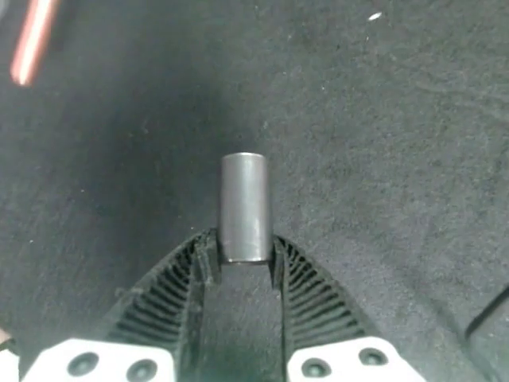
**I'd like the distance from the camera to the blurred reddish bar at pixel column 32, row 43. In inches, please.**
That's 7.8 in.

**How wide must the gripper open to fit around the dark grey sleeve at pixel column 242, row 204? In inches, please.**
Close to 0.7 in.

**Looking at this picture, how long is the dark grey sleeve at pixel column 242, row 204? In inches, please.**
Around 1.5 in long.

**Say the depth of the dark grey sleeve at pixel column 242, row 204. In inches, please.**
It's about 4.9 in away.

